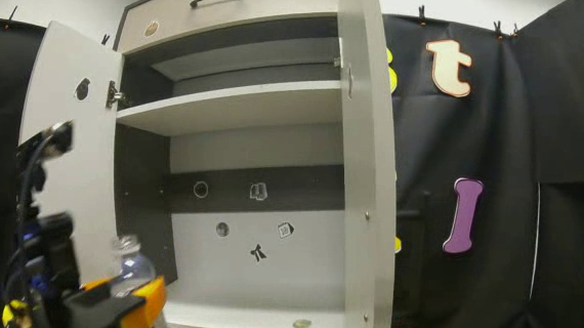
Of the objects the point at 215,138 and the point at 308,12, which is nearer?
the point at 308,12

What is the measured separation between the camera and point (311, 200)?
0.728 m

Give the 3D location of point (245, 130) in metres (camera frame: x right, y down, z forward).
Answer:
(-0.116, -0.098, 0.770)

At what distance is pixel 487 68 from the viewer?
98.1 cm

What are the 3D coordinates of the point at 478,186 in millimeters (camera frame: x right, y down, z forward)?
(637, 51, 924)

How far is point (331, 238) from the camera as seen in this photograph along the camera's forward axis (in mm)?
712

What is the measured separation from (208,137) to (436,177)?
71.6 cm

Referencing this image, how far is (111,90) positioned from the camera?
53.0 centimetres

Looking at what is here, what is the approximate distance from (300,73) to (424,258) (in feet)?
2.459

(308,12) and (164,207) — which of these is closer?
(308,12)

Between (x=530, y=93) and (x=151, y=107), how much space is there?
1295mm

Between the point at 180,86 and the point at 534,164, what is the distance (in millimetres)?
1230

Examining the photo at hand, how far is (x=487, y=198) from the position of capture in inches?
36.05

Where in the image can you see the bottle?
(134, 261)

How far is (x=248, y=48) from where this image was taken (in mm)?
649

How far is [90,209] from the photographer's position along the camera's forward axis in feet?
1.538

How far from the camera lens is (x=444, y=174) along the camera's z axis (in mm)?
944

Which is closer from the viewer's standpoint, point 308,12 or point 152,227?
point 308,12
